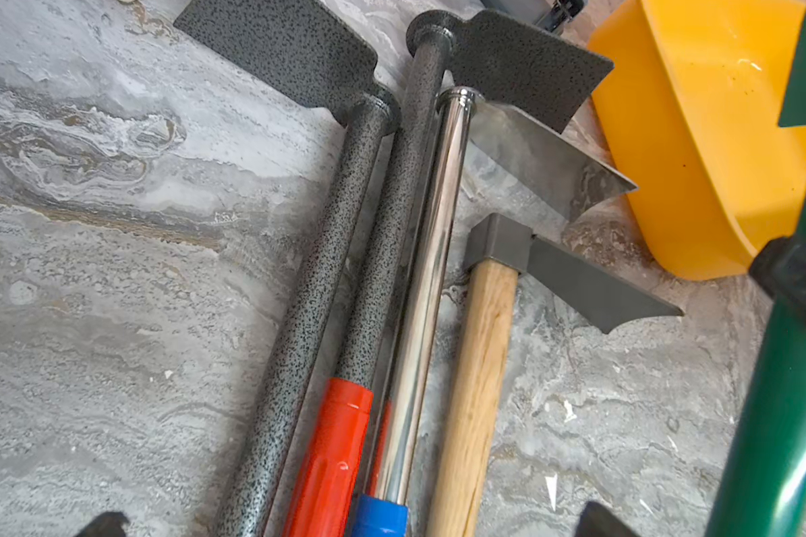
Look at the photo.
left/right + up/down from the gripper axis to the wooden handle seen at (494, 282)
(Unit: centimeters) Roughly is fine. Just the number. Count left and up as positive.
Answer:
(-8, -4)
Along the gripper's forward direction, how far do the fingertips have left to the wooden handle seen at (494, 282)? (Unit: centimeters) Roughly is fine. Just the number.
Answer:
17
